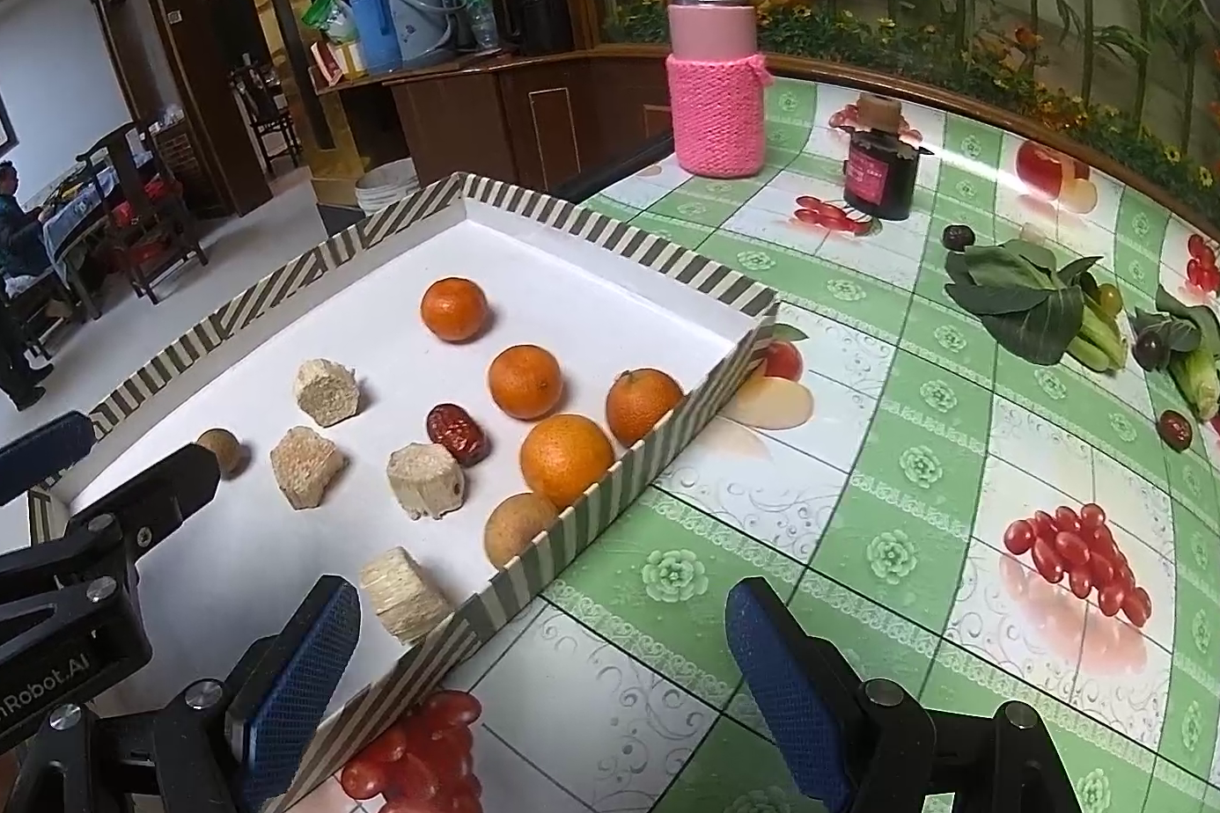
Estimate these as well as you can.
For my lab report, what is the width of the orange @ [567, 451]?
about 3.1 cm
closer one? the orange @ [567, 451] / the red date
the orange
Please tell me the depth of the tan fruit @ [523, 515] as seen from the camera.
about 16.9 cm
